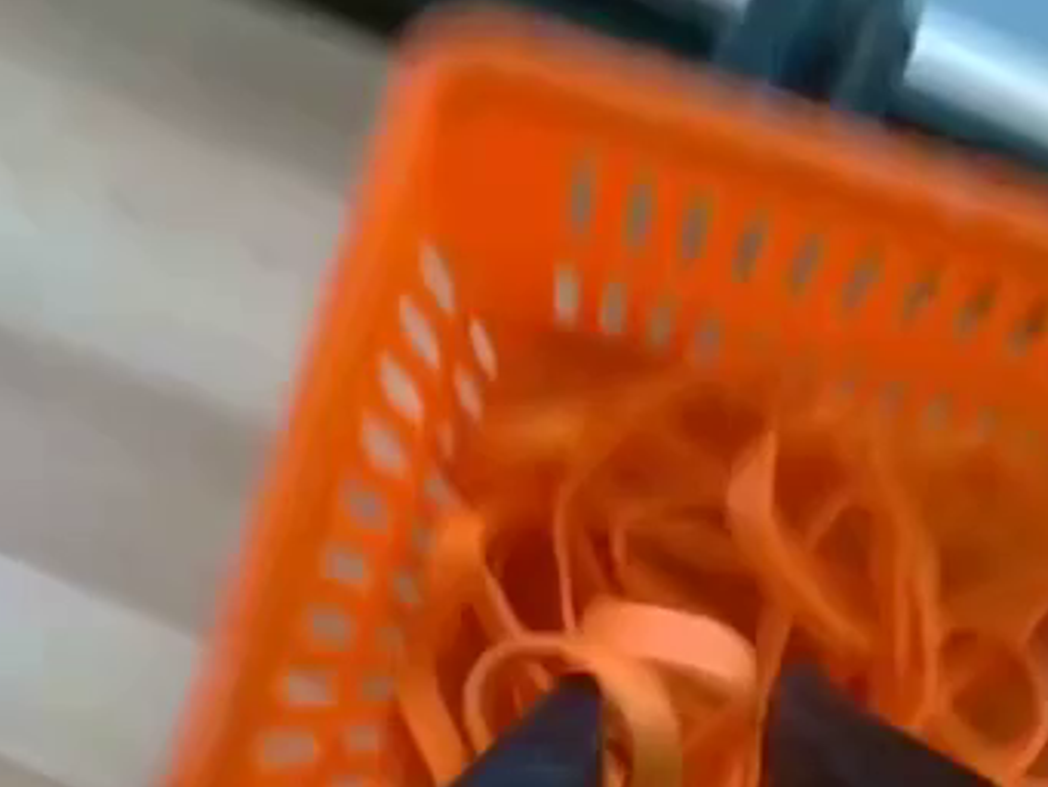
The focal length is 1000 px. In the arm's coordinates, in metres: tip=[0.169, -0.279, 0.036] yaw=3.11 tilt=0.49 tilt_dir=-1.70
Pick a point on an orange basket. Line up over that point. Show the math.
Orange basket: at (622, 204)
Where the gripper would land: (688, 709)
Error right in the image ≈ -0.009 m
Error up in the image ≈ 0.059 m
Image right, in the arm's axes = (cos(yaw), sin(yaw)) = (cos(3.11), sin(3.11)) = (-1.000, 0.032)
Image up, in the arm's axes = (-sin(yaw), cos(yaw)) = (-0.032, -1.000)
Move = error right × image right + error up × image up = -0.009 × (-1.000, 0.032) + 0.059 × (-0.032, -1.000) = (0.007, -0.059) m
Goal = tip + move = (0.169, -0.279) + (0.007, -0.059) = (0.176, -0.338) m
Length of the move = √(0.007² + (-0.059)²) = 0.059 m
Lined up before moving (within 0.02 m)? 0.059 ≥ 0.02, so no
